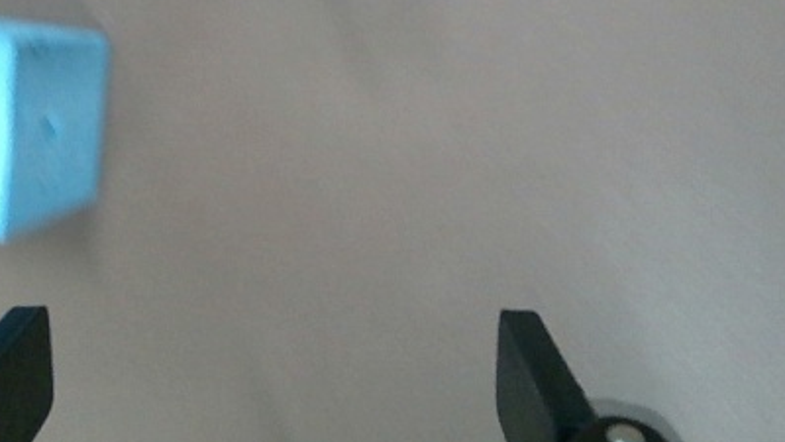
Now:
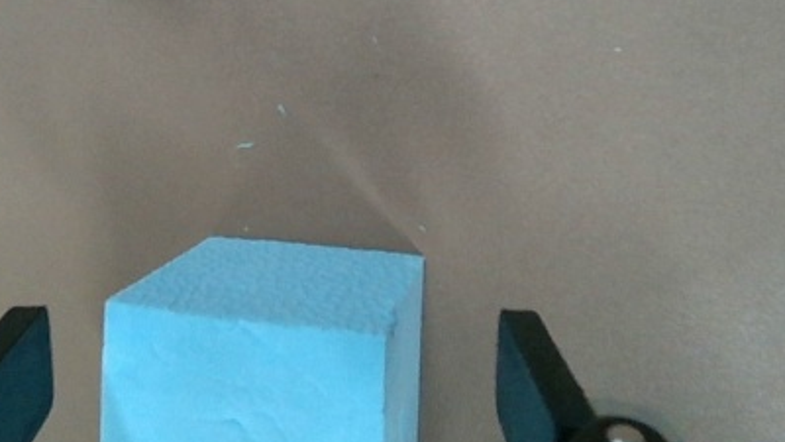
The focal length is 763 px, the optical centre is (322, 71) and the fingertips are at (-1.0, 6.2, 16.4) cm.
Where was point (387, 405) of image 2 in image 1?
[15, 94]
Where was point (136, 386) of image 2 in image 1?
out of view
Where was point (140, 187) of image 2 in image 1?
out of view
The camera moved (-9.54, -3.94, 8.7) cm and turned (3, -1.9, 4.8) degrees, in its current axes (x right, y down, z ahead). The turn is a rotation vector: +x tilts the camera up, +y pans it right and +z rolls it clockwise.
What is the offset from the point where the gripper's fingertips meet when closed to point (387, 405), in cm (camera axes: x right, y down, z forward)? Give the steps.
Match in image 1: (15, 94)
Lens distortion: small
With the camera's turn undone = (15, 94) rotated by (-3, 1.9, -4.8) degrees = (48, 158)
Parallax in x = 48 - 387 = -339 px
Pixels from centre = 48 - 322 = -274 px
Depth = (focal length × move right - pixels from centre × move ahead) / parallax = (763 × (-9.54) - (-274) × 8.7) / (-339) = (-7279.02 - (-2383.8)) / (-339) = -4895.22 / (-339) = 14.4 cm
Right of the camera = (x - centre x) × depth / focal length = (387 - 322) × 14.4 / 763 = 1.2 cm
Down from the camera = (y - centre y) × depth / focal length = (405 - 71) × 14.4 / 763 = 6.3 cm
From the fingertips = (right, down, depth) - fingertips = (1.2, 6.3, 14.4) - (-1.0, 6.2, 16.4) = (2.2, 0.1, -2.0) cm
Between the fingers? maybe
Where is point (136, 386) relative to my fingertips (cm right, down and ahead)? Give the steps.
Match in image 1: out of view, so can't triangulate
Estimated depth ≈ 15.3 cm
Right of the camera = (x - centre x) × depth / focal length = (136 - 322) × 15.3 / 763 = -3.7 cm
Down from the camera = (y - centre y) × depth / focal length = (386 - 71) × 15.3 / 763 = 6.3 cm
From the fingertips = (right, down, depth) - fingertips = (-3.7, 6.3, 15.3) - (-1.0, 6.2, 16.4) = (-2.7, 0.1, -1.1) cm
Between the fingers? maybe
